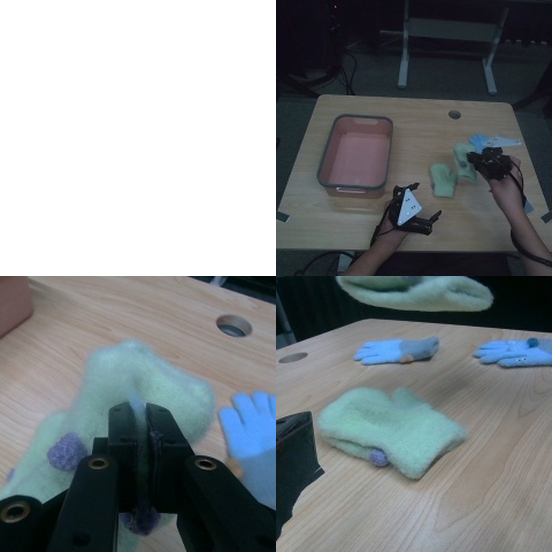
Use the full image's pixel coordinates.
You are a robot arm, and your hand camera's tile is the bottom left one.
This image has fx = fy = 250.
Question: Give me the range from the camera to the spot at <4, 443>.
Answer: 227 mm

Question: The spot at <258, 475> nearer to the lens than the spot at <256, 330>? Reply YES or NO.
Answer: YES

Question: What's the range from the camera to the spot at <40, 415>?
Answer: 249 mm

Question: Which one's nearer, the spot at <15, 450> or the spot at <237, 411>?
Answer: the spot at <15, 450>

Question: How far back from the lens is the spot at <269, 404>?
Answer: 280 mm

